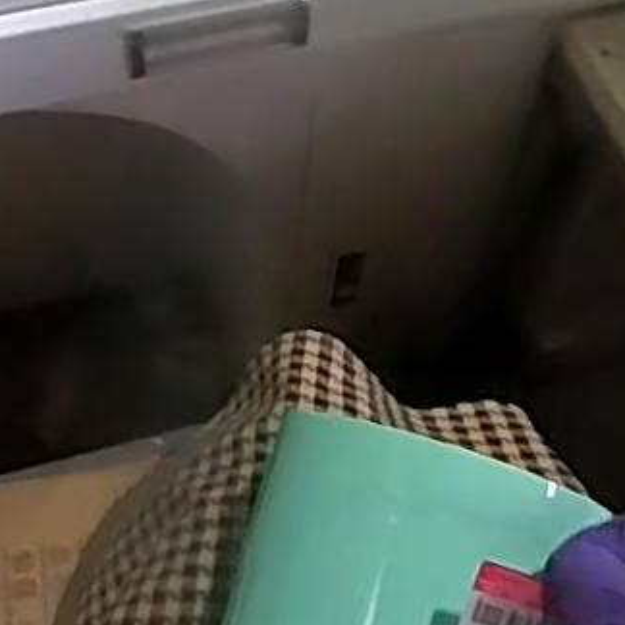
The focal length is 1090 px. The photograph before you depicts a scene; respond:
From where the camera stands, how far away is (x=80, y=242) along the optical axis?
108.8 centimetres

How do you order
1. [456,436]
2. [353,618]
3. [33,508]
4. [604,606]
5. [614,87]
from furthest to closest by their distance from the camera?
[33,508], [614,87], [456,436], [353,618], [604,606]

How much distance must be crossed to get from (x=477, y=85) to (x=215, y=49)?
208mm

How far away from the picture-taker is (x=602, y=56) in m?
0.696

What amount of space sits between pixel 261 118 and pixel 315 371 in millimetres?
215

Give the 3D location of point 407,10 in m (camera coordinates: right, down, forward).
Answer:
(0.058, -0.182, 0.647)

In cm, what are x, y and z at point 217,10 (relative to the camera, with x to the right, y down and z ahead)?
(-5.4, -17.0, 60.0)

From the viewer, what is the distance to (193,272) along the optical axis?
1.273 meters

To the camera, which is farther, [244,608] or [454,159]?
[454,159]

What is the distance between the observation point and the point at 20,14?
56.6cm

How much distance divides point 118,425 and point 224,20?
0.762 m

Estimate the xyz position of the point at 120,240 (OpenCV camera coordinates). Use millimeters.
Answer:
(-204, -77, 1144)

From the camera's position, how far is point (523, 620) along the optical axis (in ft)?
1.168

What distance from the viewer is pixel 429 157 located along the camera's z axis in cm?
79.6

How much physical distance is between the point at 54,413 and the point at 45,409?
0.019 meters

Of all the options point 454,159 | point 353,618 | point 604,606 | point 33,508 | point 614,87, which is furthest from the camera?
point 33,508

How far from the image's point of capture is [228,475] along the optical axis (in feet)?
1.729

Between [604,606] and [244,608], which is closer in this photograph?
[604,606]

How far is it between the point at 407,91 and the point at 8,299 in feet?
1.641

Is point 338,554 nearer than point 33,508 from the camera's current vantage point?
Yes

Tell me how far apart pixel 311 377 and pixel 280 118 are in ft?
0.734

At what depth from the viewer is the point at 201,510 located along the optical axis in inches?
20.41

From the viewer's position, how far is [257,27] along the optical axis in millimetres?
620
